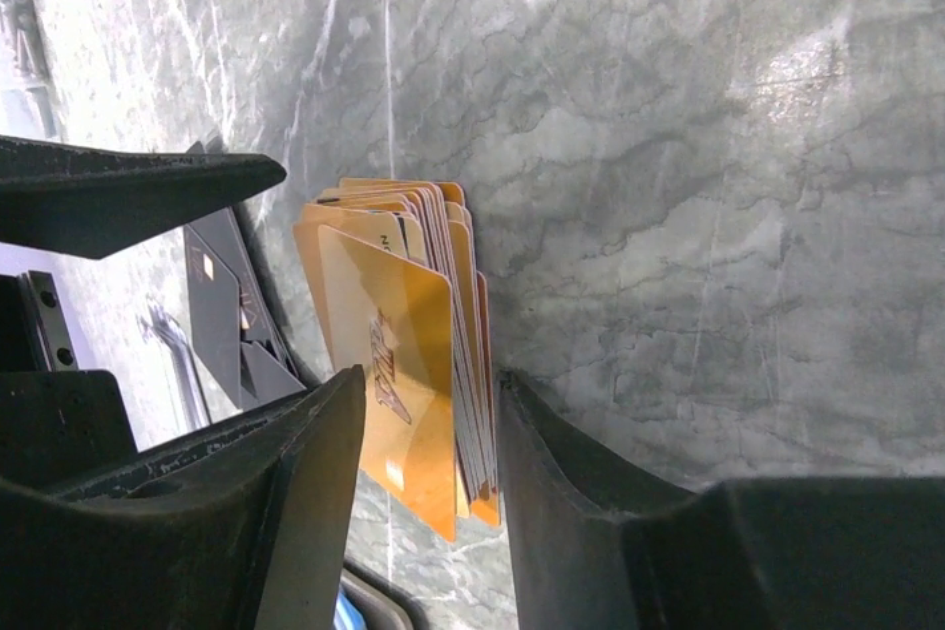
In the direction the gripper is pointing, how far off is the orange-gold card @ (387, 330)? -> 1.0 centimeters
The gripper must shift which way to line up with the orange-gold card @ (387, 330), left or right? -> left
